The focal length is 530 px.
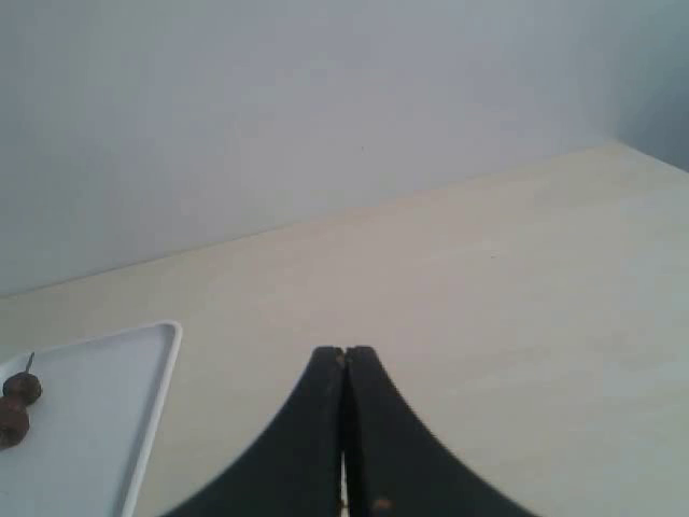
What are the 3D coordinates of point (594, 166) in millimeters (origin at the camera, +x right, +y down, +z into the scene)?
(318, -88, 672)

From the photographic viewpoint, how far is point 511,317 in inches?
17.41

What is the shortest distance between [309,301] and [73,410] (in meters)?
0.22

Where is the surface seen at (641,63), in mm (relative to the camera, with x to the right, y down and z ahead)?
(373, -216, 669)

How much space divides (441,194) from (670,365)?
1.211 feet

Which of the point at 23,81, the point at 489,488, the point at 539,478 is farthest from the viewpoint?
the point at 23,81

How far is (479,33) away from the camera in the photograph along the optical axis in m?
0.63

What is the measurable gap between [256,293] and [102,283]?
0.750 feet

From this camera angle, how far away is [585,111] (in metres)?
0.69

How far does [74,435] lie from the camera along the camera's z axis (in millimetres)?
417

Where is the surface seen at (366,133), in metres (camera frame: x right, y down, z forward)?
(0.031, -0.129, 0.665)

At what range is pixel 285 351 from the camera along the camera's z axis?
0.46 metres

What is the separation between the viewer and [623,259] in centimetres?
48.3

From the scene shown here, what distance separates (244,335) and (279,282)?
8.9 cm

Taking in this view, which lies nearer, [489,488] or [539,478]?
[489,488]

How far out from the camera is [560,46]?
64.7 cm

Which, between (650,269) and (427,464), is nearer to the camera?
(427,464)

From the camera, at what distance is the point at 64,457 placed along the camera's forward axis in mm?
398

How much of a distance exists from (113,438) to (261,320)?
160 mm

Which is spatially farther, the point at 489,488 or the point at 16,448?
the point at 16,448

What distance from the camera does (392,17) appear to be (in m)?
0.61

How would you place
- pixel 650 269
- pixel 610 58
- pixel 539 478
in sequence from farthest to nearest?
pixel 610 58
pixel 650 269
pixel 539 478

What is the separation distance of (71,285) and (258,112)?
0.32 meters
